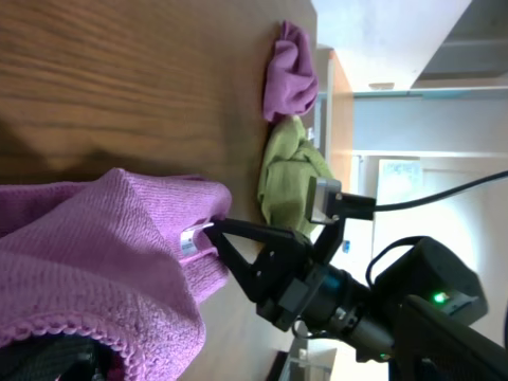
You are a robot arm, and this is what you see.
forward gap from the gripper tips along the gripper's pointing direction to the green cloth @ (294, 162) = 43 centimeters
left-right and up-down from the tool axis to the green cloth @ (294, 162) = Right 6 centimeters and down 12 centimeters
